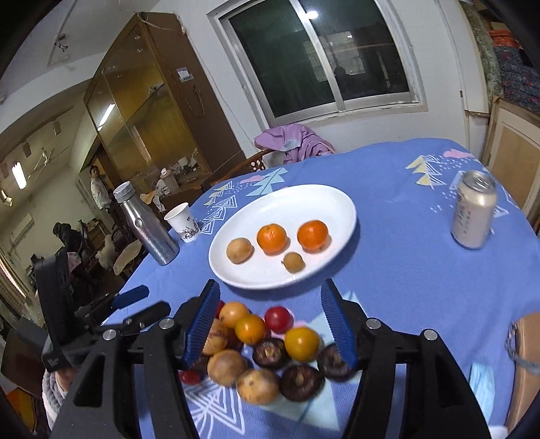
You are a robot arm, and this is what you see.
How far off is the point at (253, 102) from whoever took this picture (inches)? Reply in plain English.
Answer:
Somewhere near 52.1 inches.
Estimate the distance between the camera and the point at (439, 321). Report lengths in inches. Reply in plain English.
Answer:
That's 6.0 inches.
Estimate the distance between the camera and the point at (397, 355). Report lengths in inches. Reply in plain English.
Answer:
The point at (397, 355) sits about 2.4 inches away.
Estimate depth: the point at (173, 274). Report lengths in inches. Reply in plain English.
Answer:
About 16.6 inches from the camera.
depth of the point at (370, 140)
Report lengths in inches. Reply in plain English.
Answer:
Estimated at 45.7 inches.
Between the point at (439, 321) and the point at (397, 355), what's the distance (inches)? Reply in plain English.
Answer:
~6.5 inches
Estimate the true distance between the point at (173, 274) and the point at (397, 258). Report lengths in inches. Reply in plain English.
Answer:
~17.0 inches
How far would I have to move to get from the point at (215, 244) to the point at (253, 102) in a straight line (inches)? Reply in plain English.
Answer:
Straight line: 53.2 inches.
